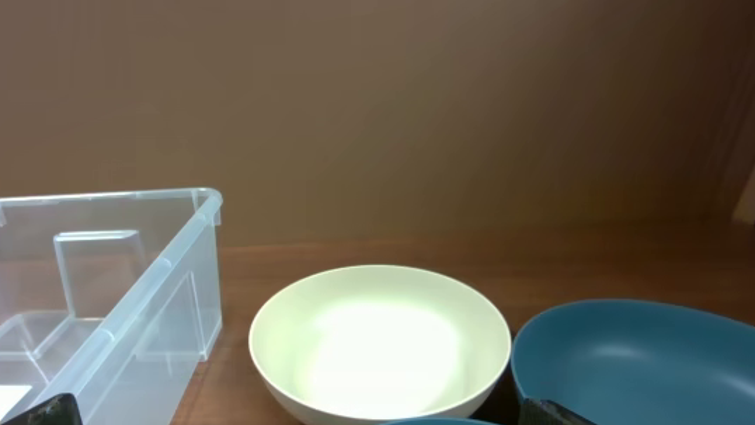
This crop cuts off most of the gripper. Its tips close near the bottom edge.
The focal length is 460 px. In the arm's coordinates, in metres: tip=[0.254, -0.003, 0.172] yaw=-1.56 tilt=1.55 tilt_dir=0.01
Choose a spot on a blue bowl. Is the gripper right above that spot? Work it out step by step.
Blue bowl: at (650, 365)
Going straight down, the gripper lands: below the picture
Offset right in the picture ≈ 0.253 m
Offset up in the picture ≈ 0.213 m
Picture right, in the arm's axes = (cos(yaw), sin(yaw)) = (cos(-1.56), sin(-1.56)) = (0.011, -1.000)
Picture up, in the arm's axes = (-sin(yaw), cos(yaw)) = (1.000, 0.011)
Move = offset right × picture right + offset up × picture up = 0.253 × (0.011, -1.000) + 0.213 × (1.000, 0.011) = (0.216, -0.251) m
Target = tip + move = (0.254, -0.003) + (0.216, -0.251) = (0.470, -0.254) m
Distance to move = √(0.216² + (-0.251)²) = 0.331 m
Lined up (within 0.02 m)? 0.331 ≥ 0.02, so no
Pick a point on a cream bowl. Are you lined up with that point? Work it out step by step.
Cream bowl: at (382, 341)
Going straight down, the gripper lands: below the picture
Offset right in the picture ≈ 0.049 m
Offset up in the picture ≈ 0.272 m
Picture right, in the arm's axes = (cos(yaw), sin(yaw)) = (cos(-1.56), sin(-1.56)) = (0.011, -1.000)
Picture up, in the arm's axes = (-sin(yaw), cos(yaw)) = (1.000, 0.011)
Move = offset right × picture right + offset up × picture up = 0.049 × (0.011, -1.000) + 0.272 × (1.000, 0.011) = (0.273, -0.046) m
Target = tip + move = (0.254, -0.003) + (0.273, -0.046) = (0.527, -0.049) m
Distance to move = √(0.273² + (-0.046)²) = 0.277 m
Lined up (within 0.02 m)? 0.277 ≥ 0.02, so no
